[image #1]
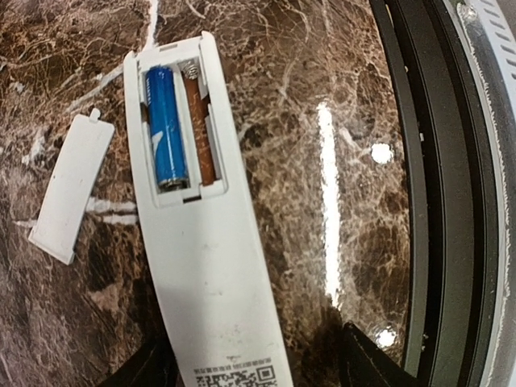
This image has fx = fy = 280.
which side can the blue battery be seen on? Left
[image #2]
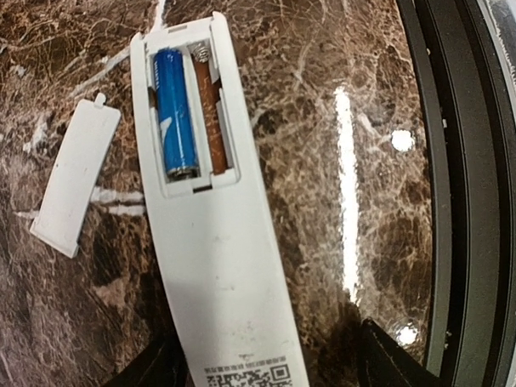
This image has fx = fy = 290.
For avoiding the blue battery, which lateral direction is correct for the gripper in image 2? Right
